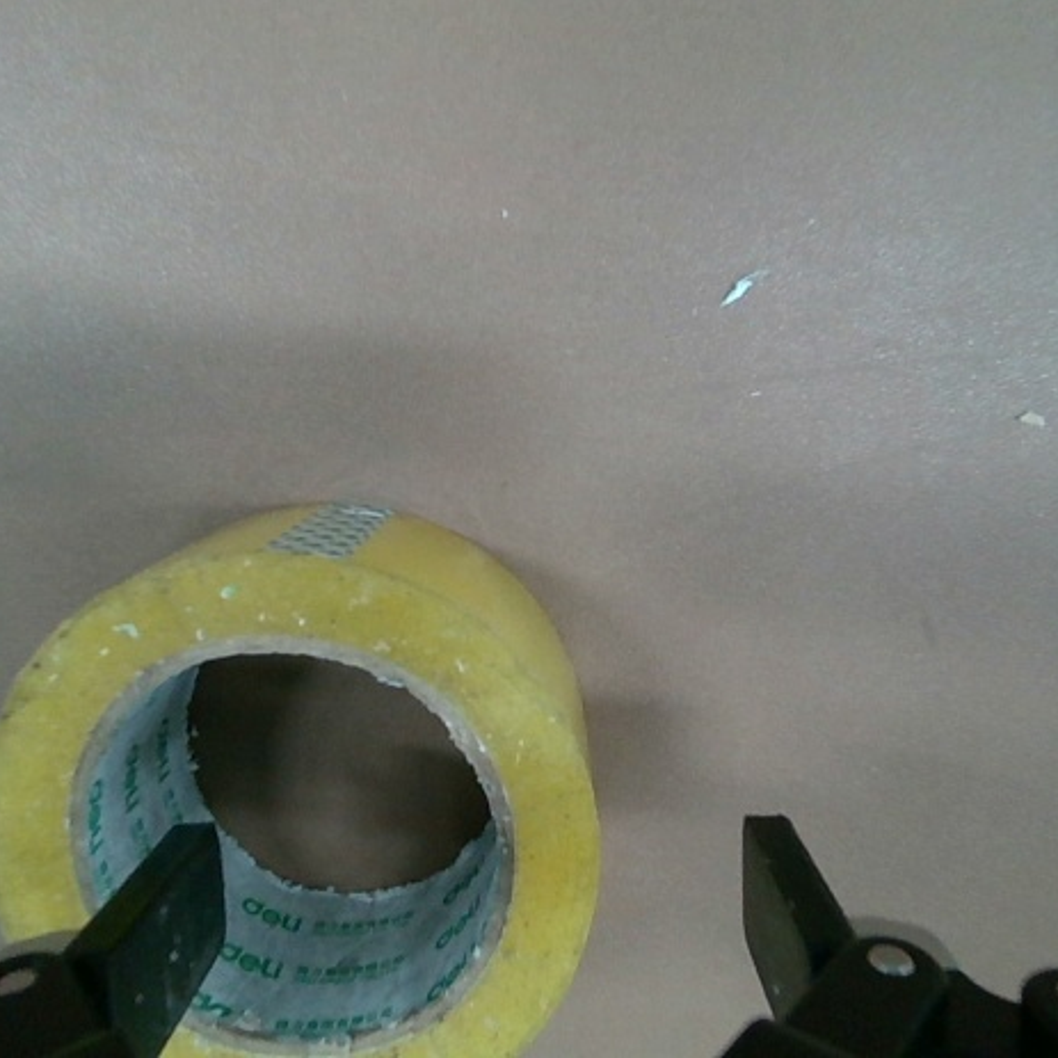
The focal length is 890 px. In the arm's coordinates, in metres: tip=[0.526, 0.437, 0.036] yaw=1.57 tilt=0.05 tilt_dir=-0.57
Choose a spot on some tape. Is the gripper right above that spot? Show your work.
Tape: at (453, 960)
Where the gripper would land: (484, 835)
Gap right in the picture ≈ -0.005 m
Gap up in the picture ≈ -0.018 m
Picture right, in the arm's axes = (cos(yaw), sin(yaw)) = (cos(1.57), sin(1.57)) = (0.001, 1.000)
Picture up, in the arm's axes = (-sin(yaw), cos(yaw)) = (-1.000, 0.001)
Move = gap right × picture right + gap up × picture up = -0.005 × (0.001, 1.000) + (-0.018) × (-1.000, 0.001) = (0.018, -0.005) m
Goal = tip + move = (0.526, 0.437) + (0.018, -0.005) = (0.544, 0.432) m
Distance to move = √(0.018² + (-0.005)²) = 0.019 m
Lined up (within 0.02 m)? 0.019 < 0.02, so yes
